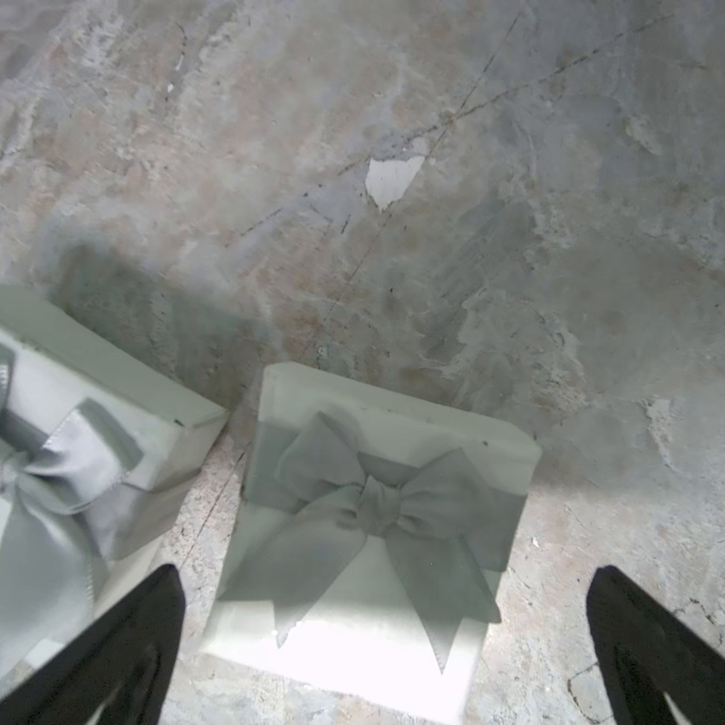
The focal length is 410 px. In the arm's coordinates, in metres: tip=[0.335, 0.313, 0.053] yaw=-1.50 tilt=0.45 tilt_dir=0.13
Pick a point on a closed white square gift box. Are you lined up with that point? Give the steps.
Closed white square gift box: at (374, 533)
Going straight down, the gripper lands at: (384, 569)
Gap right in the image ≈ -0.002 m
Gap up in the image ≈ 0.009 m
Image right, in the arm's axes = (cos(yaw), sin(yaw)) = (cos(-1.50), sin(-1.50)) = (0.071, -0.997)
Image up, in the arm's axes = (-sin(yaw), cos(yaw)) = (0.997, 0.071)
Move = gap right × image right + gap up × image up = -0.002 × (0.071, -0.997) + 0.009 × (0.997, 0.071) = (0.009, 0.003) m
Goal = tip + move = (0.335, 0.313) + (0.009, 0.003) = (0.344, 0.316) m
Length of the move = √(0.009² + 0.003²) = 0.009 m
Lined up (within 0.02 m)? 0.009 < 0.02, so yes
